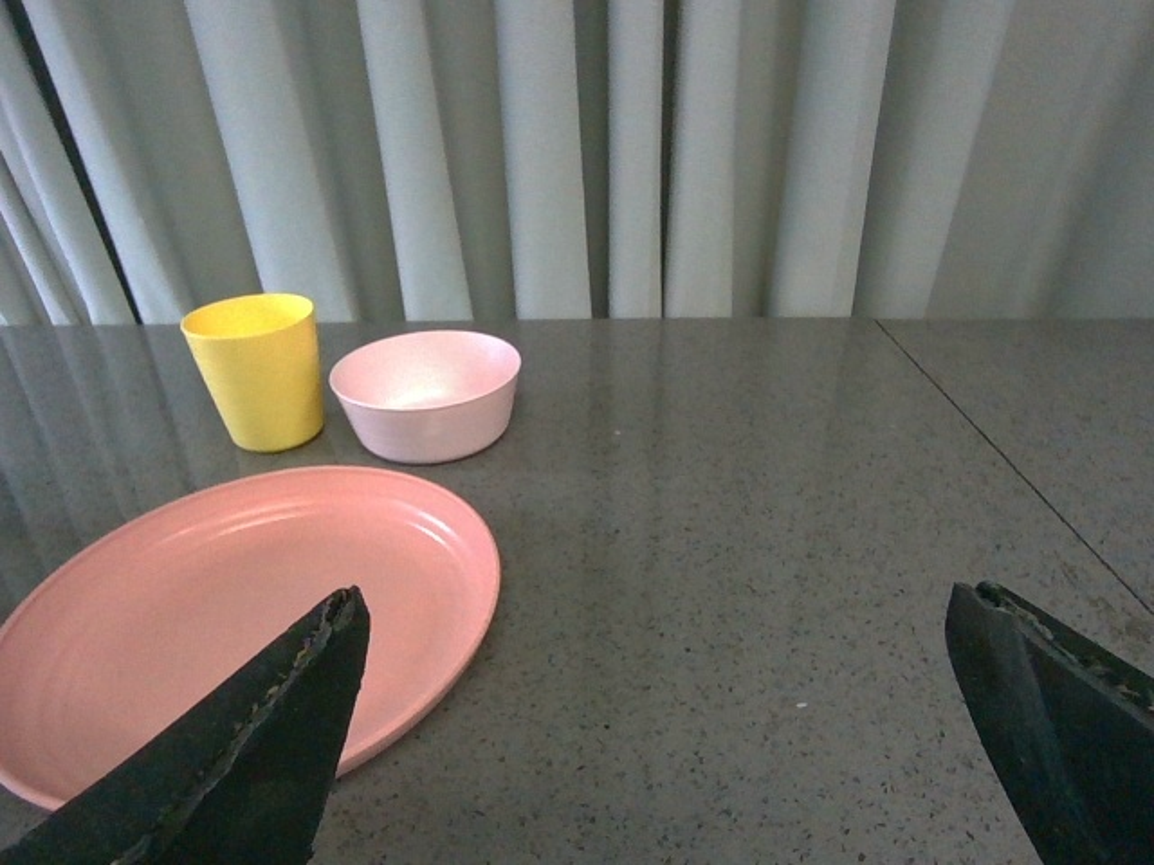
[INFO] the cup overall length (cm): 10.3
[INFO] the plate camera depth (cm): 31.9
